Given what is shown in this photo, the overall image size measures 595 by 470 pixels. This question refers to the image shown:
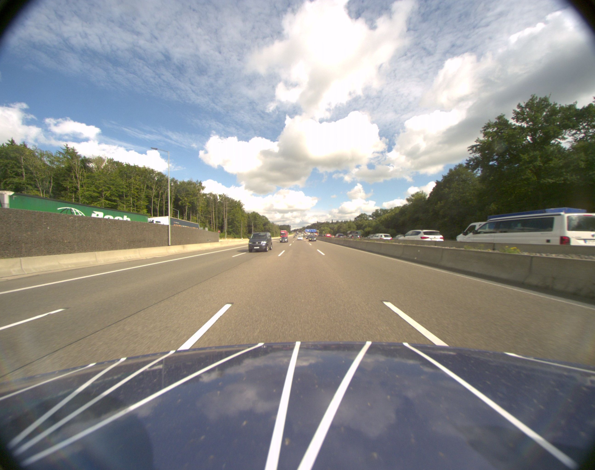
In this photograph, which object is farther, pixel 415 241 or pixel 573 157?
pixel 573 157

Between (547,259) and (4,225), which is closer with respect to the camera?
(547,259)

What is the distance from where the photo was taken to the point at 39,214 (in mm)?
13359

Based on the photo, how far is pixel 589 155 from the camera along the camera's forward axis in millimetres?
32634

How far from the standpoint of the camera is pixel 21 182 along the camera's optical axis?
198 feet

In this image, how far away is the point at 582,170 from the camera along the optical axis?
3259 cm

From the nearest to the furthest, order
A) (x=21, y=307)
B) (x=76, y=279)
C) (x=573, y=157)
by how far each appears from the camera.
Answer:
(x=21, y=307)
(x=76, y=279)
(x=573, y=157)

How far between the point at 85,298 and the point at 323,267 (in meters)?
8.77

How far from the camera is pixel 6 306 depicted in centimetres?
555

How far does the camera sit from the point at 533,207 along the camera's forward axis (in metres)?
35.4

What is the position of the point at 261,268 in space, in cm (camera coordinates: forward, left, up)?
(1090, 192, -163)

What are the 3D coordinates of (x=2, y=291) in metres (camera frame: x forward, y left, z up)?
(7.41, 10.51, -1.90)

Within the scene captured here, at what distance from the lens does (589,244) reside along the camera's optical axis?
23.2 ft

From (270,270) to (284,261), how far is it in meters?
3.42

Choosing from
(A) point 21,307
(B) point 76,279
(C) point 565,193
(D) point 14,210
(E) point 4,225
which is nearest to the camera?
(A) point 21,307

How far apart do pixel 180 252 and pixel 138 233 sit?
4513 mm

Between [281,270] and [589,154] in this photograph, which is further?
[589,154]

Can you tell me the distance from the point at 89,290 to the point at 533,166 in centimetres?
5847

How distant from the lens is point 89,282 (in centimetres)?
853

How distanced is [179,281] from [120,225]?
16.7 meters

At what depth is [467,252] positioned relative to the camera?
810 centimetres

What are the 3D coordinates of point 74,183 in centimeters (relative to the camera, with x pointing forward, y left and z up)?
(7147, 7682, 1832)

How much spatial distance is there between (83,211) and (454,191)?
7383cm
